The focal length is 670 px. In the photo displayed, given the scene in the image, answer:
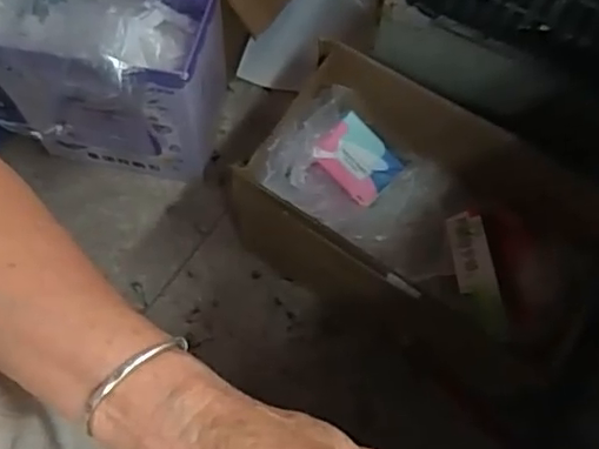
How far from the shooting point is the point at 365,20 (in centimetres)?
127.6

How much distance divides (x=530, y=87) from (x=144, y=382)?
0.702 m

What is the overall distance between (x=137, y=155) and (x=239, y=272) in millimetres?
253

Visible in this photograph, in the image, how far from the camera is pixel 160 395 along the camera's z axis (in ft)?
0.898

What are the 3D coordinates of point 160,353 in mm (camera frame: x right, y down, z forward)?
(-59, 55, 283)

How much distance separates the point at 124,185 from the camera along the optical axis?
115.4 centimetres

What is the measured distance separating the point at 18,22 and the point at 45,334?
712 mm

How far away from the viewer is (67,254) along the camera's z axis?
0.993ft

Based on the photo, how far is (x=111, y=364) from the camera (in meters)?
0.279

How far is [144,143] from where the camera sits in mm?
1022

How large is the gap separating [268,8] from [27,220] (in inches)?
30.78

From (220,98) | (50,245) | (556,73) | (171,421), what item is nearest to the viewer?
(171,421)

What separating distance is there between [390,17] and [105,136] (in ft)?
1.525

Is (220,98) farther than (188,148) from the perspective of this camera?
Yes

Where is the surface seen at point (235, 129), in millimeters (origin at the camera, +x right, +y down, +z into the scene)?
(-114, -170, 1197)

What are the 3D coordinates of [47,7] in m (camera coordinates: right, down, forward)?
(-0.340, -0.293, 0.897)

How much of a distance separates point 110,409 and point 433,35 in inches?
25.79

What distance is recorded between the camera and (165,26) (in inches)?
35.80

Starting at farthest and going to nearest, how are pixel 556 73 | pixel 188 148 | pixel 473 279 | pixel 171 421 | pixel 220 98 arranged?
1. pixel 220 98
2. pixel 188 148
3. pixel 473 279
4. pixel 556 73
5. pixel 171 421

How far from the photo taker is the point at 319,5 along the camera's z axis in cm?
128.0

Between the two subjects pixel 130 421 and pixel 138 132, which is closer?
pixel 130 421

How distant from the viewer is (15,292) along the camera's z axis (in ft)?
0.942
